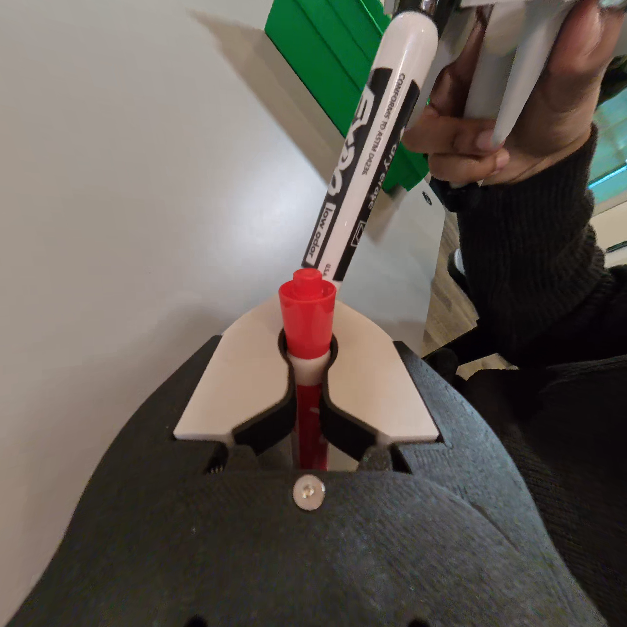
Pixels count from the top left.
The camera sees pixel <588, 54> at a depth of 4.1 in.
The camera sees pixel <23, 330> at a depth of 4.0 in.
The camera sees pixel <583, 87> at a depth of 4.8 in.
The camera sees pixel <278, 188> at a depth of 9.3 in.
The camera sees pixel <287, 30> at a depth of 13.1 in.
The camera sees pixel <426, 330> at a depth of 73.6 in.
